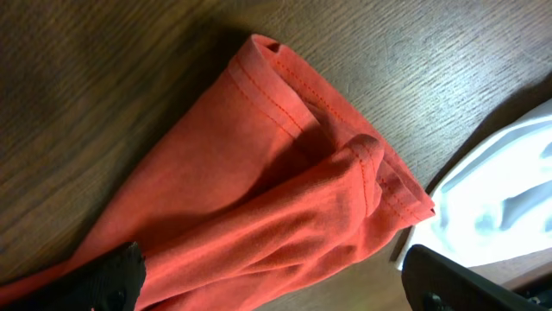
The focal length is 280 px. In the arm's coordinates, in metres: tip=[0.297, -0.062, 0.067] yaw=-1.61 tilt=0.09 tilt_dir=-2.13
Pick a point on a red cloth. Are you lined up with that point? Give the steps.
Red cloth: at (272, 191)
Where the gripper would land: (264, 170)
Gap right in the picture: about 0.004 m
Gap up in the picture: about -0.009 m
Picture right, in the arm's axes = (cos(yaw), sin(yaw)) = (cos(-1.61), sin(-1.61)) = (-0.039, -0.999)
Picture up, in the arm's axes = (-sin(yaw), cos(yaw)) = (0.999, -0.039)
Move = gap right * picture right + gap up * picture up = 0.004 * (-0.039, -0.999) + (-0.009) * (0.999, -0.039) = (-0.009, -0.004) m
Goal = tip + move = (0.297, -0.062) + (-0.009, -0.004) = (0.288, -0.066) m
Length of the move = sqrt((-0.009)^2 + (-0.004)^2) = 0.010 m
Lined up (within 0.02 m)? 0.010 < 0.02, so yes
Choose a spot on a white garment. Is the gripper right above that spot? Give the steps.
White garment: at (489, 227)
Where the gripper would land: (264, 170)
Gap right in the picture: about 0.157 m
Gap up in the picture: about -0.058 m
Picture right, in the arm's axes = (cos(yaw), sin(yaw)) = (cos(-1.61), sin(-1.61)) = (-0.039, -0.999)
Picture up, in the arm's axes = (-sin(yaw), cos(yaw)) = (0.999, -0.039)
Move = gap right * picture right + gap up * picture up = 0.157 * (-0.039, -0.999) + (-0.058) * (0.999, -0.039) = (-0.064, -0.155) m
Goal = tip + move = (0.297, -0.062) + (-0.064, -0.155) = (0.233, -0.217) m
Length of the move = sqrt((-0.064)^2 + (-0.155)^2) = 0.168 m
Lined up (within 0.02 m)? 0.168 >= 0.02, so no
